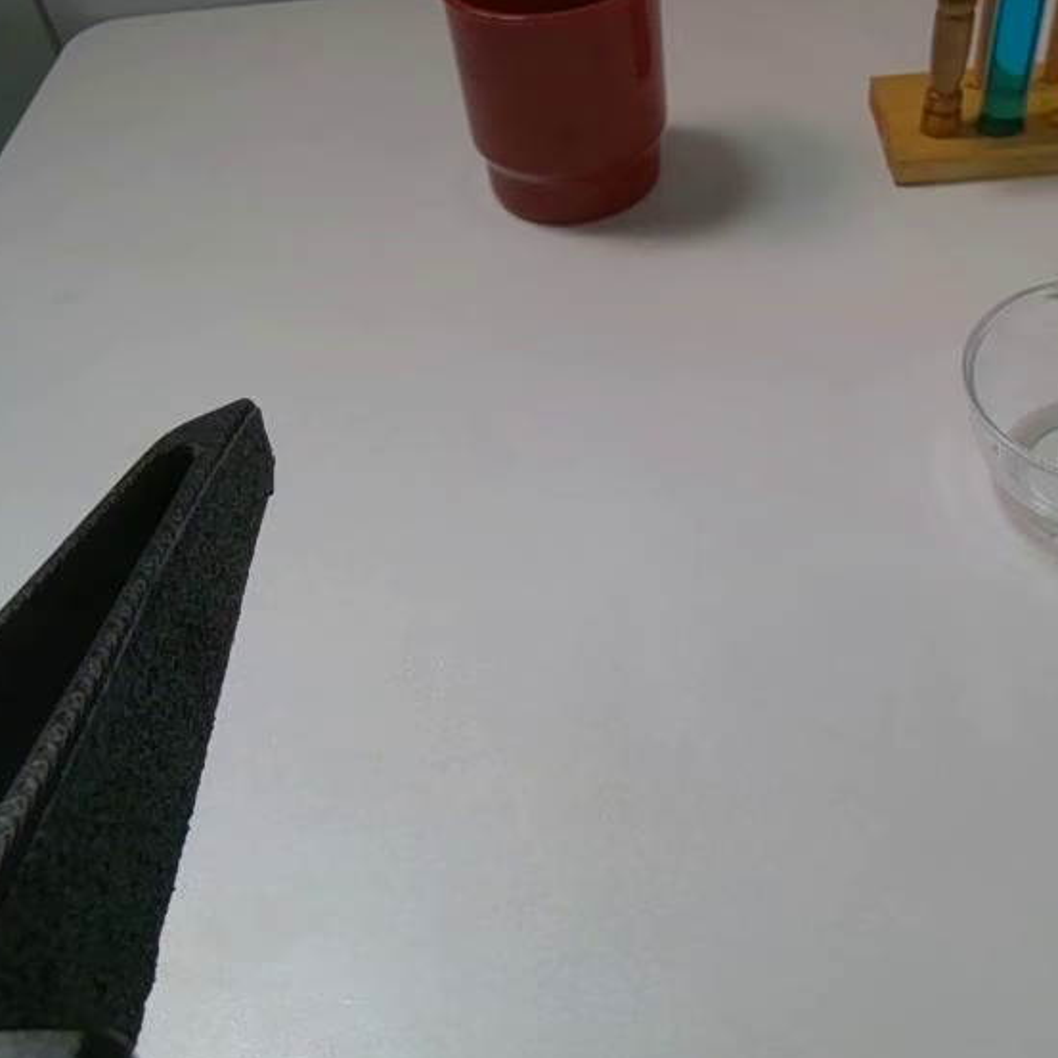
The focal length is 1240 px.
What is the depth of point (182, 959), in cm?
29.3
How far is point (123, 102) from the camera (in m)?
0.56
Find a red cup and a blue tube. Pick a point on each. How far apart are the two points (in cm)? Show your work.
Red cup: pixel (553, 136), depth: about 45.4 cm
Blue tube: pixel (1020, 6), depth: about 44.6 cm
Difference in the image plane: about 17.6 cm
Depth difference = 45.4 - 44.6 = 0.8 cm
Distance = sqrt(difference in the image plane^2 + depth difference^2) = sqrt(17.6^2 + 0.8^2) = 17.6 cm
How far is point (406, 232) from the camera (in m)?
0.48
